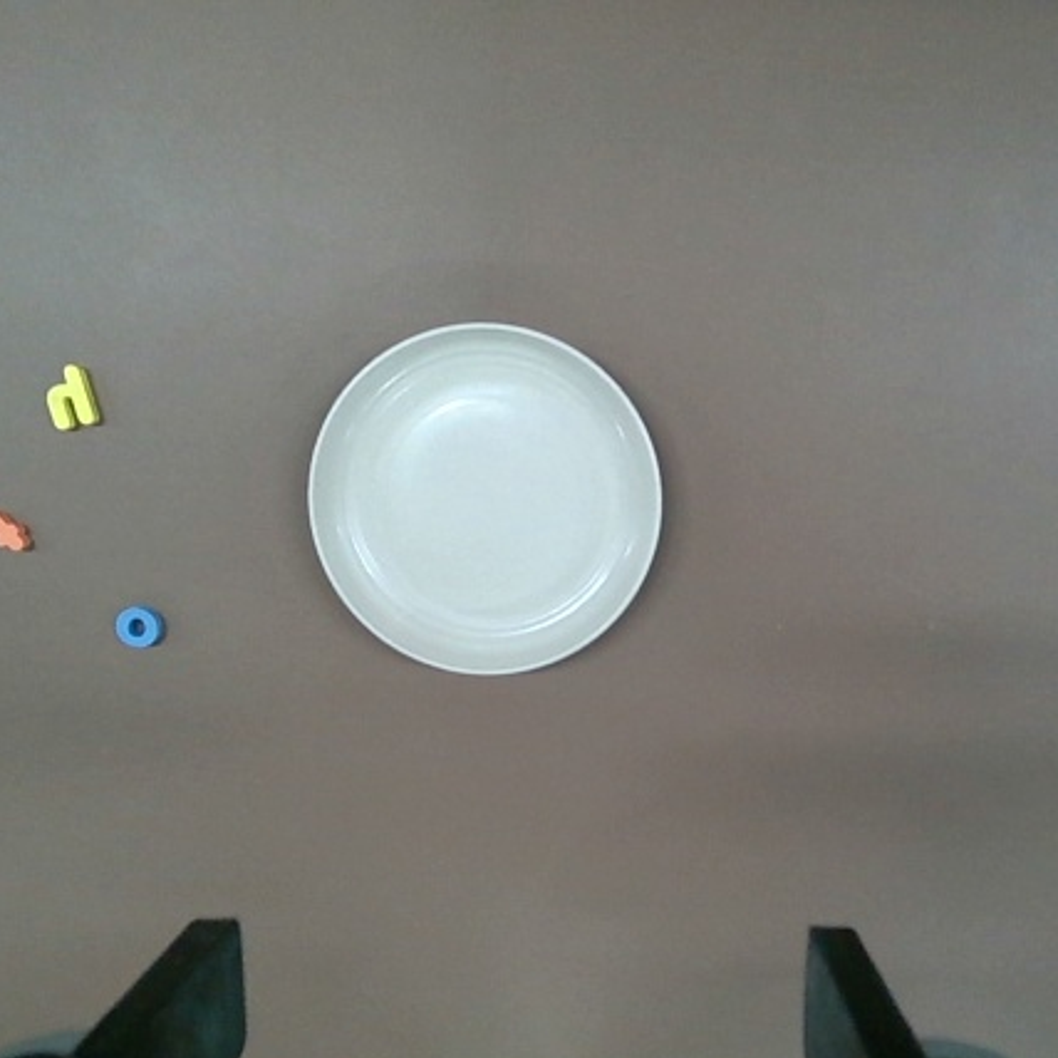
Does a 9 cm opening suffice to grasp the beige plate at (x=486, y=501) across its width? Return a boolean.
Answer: False
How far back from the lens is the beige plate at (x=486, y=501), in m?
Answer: 0.559
